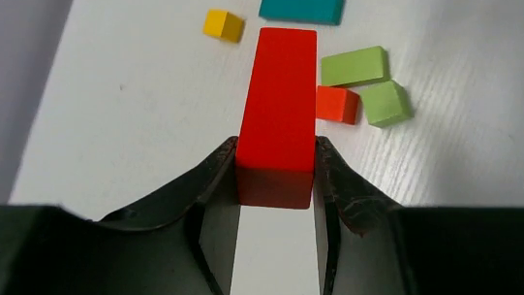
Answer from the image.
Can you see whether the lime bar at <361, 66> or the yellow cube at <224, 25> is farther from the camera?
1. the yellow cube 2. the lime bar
1. the yellow cube
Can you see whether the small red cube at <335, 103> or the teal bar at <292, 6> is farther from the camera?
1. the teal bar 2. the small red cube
1. the teal bar
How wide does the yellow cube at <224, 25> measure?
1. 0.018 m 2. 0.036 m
2. 0.036 m
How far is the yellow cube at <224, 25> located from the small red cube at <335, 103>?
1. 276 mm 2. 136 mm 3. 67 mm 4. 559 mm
2. 136 mm
